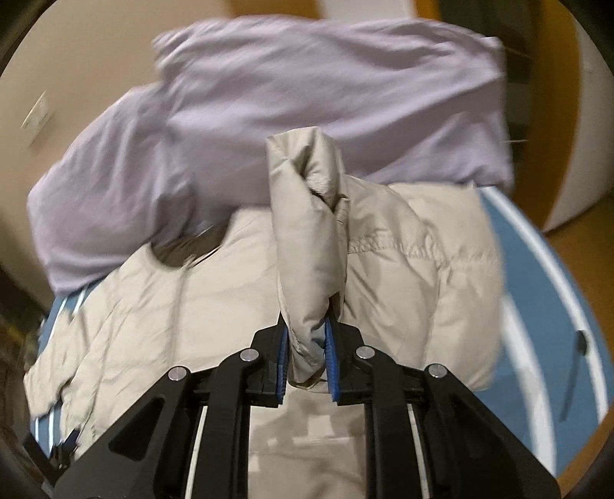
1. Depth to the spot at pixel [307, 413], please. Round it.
Around 15 centimetres.
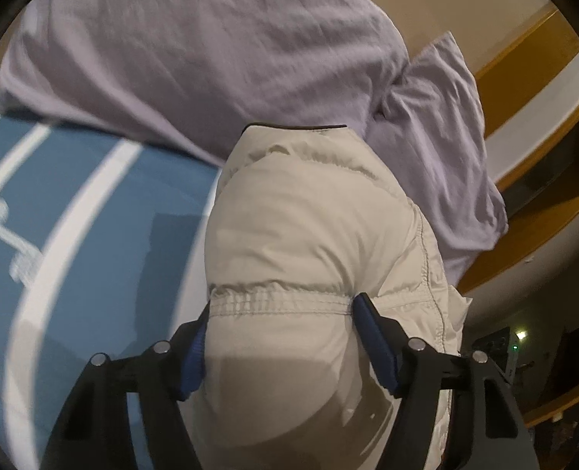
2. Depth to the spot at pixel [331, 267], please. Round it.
Around 10 centimetres.
